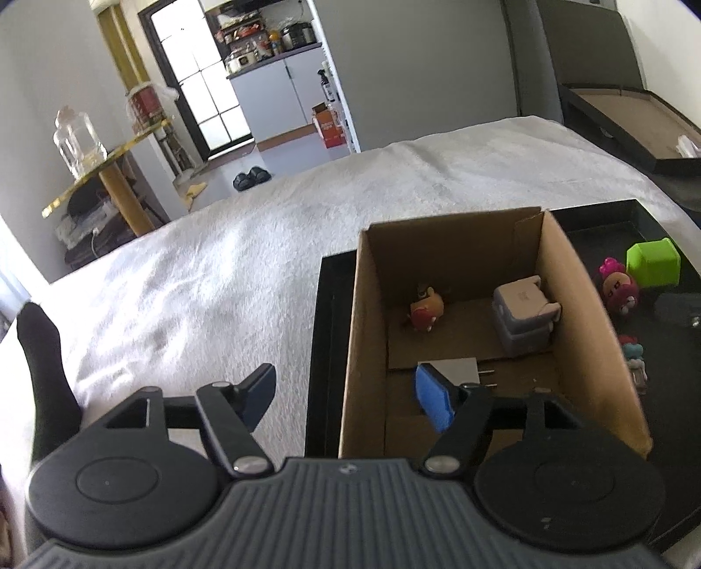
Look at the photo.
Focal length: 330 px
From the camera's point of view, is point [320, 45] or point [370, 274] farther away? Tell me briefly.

Looks like point [320, 45].

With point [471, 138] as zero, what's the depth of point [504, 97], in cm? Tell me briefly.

My estimate is 77.6 centimetres.

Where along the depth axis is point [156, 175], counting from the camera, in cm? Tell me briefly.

153.1 centimetres or so.

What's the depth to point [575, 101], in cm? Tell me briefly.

I'd say 52.3 centimetres.

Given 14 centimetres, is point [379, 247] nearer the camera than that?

Nope.

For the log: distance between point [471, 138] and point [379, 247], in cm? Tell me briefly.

Around 47.2 centimetres, point to point.

